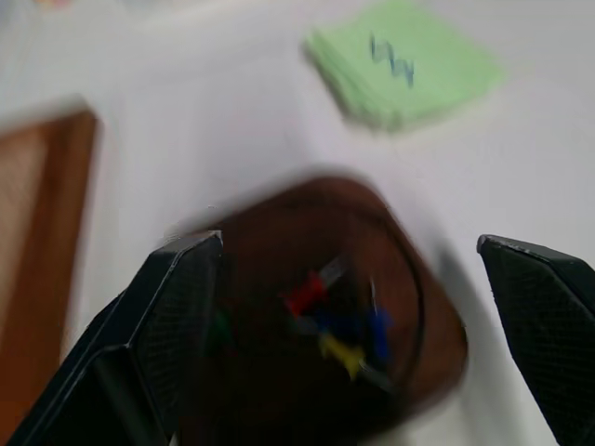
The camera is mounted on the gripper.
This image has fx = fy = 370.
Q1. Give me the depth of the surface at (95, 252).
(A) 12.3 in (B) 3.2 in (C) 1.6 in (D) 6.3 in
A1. (D) 6.3 in

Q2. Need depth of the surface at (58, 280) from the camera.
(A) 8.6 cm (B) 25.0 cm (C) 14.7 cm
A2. (C) 14.7 cm

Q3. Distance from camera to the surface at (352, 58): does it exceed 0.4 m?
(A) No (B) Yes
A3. (A) No

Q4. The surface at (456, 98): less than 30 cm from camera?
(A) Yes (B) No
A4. (A) Yes

